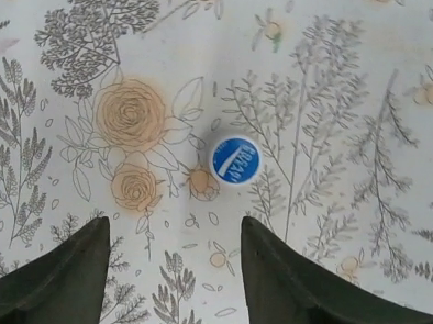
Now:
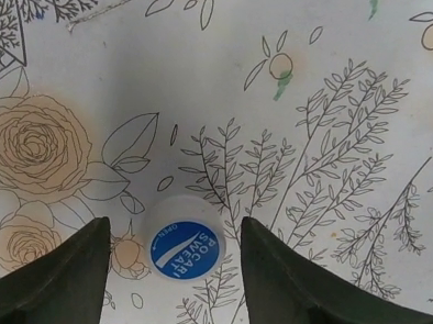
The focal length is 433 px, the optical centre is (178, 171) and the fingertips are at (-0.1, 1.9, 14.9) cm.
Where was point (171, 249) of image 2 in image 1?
[226, 160]
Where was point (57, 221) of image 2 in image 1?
[151, 164]
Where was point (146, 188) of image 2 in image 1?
[204, 129]
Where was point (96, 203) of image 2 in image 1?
[173, 146]
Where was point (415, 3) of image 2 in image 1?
out of view
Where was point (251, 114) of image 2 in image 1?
[261, 65]
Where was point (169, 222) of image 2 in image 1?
[221, 142]
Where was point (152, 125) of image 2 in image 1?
[200, 85]
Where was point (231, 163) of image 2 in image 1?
[256, 101]
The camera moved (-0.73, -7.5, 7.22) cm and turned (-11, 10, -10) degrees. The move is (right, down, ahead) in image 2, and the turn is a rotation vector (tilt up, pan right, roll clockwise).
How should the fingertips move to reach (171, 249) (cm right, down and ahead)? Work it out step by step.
Same point in image 1: (226, 160)
Lens distortion: small
Without the rotation = (226, 160) rotated by (11, -10, 10) degrees = (159, 78)
Parallax in y = 78 - 249 = -171 px
Pixels from centre = 78 - 171 = -93 px
Depth = (focal length * move down - pixels from centre * move ahead) / parallax = (433 * (-7.5) - (-93) * 7.22) / (-171) = (-3247.5 - (-671.46)) / (-171) = -2576.04 / (-171) = 15.1 cm
Right of the camera = (x - centre x) * depth / focal length = (171 - 178) * 15.1 / 433 = -0.2 cm
Down from the camera = (y - centre y) * depth / focal length = (249 - 171) * 15.1 / 433 = 2.7 cm
Offset = (right, down, depth) - fingertips = (-0.2, 2.7, 15.1) - (-0.1, 1.9, 14.9) = (-0.1, 0.8, 0.2) cm
Between the fingers? yes
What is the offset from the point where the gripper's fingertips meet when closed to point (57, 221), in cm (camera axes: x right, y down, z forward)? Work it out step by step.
Same point in image 1: (151, 164)
Lens distortion: small
Without the rotation = (151, 164) rotated by (11, -10, 10) degrees = (81, 67)
Parallax in y = 67 - 221 = -154 px
Pixels from centre = 67 - 171 = -104 px
Depth = (focal length * move down - pixels from centre * move ahead) / parallax = (433 * (-7.5) - (-104) * 7.22) / (-154) = (-3247.5 - (-750.88)) / (-154) = -2496.62 / (-154) = 16.2 cm
Right of the camera = (x - centre x) * depth / focal length = (57 - 178) * 16.2 / 433 = -4.5 cm
Down from the camera = (y - centre y) * depth / focal length = (221 - 171) * 16.2 / 433 = 1.9 cm
Offset = (right, down, depth) - fingertips = (-4.5, 1.9, 16.2) - (-0.1, 1.9, 14.9) = (-4.4, 0.0, 1.3) cm
Between the fingers? maybe
